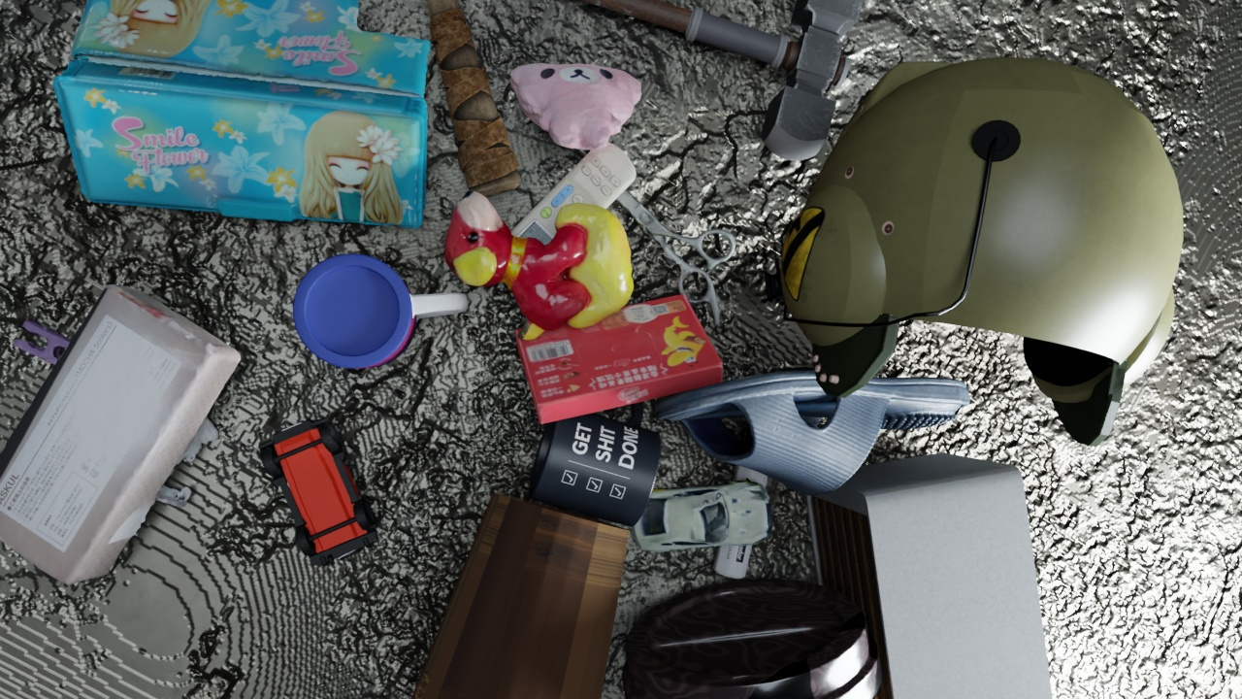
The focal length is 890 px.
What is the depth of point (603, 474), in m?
0.615
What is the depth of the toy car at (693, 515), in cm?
66.1
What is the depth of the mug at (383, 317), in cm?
61.8
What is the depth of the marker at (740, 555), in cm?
68.5
